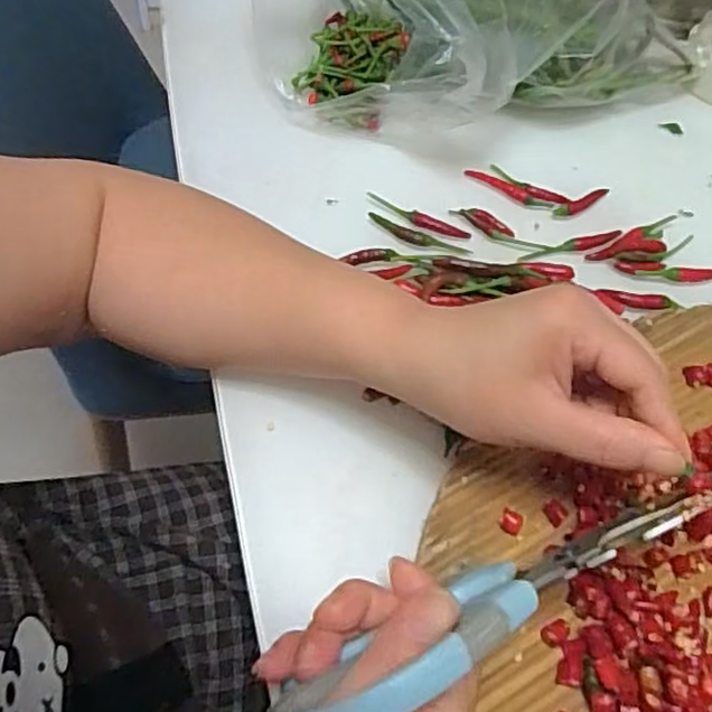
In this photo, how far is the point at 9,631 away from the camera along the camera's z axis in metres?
0.310

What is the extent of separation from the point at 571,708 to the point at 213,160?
1.272 ft

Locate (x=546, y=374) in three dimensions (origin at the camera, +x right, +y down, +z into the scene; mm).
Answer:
(79, 5, 298)

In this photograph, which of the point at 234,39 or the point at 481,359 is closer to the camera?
the point at 481,359

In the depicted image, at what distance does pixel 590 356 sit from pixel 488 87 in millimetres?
213

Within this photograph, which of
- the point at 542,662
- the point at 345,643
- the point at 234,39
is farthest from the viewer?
the point at 234,39

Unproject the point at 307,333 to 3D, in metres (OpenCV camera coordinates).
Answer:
(-0.023, -0.014, 0.347)

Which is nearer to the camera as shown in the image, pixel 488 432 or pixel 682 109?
pixel 488 432

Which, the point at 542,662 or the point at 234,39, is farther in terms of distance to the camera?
the point at 234,39

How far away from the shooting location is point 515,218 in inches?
18.88

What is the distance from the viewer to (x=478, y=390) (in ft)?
1.005

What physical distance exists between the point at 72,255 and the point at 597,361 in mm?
257

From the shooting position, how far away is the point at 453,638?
0.261 m

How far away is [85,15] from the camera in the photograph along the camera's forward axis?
75.5 cm

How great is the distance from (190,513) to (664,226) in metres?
0.411

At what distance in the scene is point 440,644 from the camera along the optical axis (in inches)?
10.23

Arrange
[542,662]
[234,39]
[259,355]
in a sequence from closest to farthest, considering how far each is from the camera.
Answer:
[542,662] → [259,355] → [234,39]

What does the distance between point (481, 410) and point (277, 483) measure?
127 millimetres

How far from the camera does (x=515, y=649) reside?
1.101ft

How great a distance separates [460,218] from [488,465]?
0.577ft

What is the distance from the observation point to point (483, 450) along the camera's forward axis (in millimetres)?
379

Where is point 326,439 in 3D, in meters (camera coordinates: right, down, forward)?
(-0.015, 0.040, 0.393)

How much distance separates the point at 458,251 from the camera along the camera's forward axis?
0.457 meters
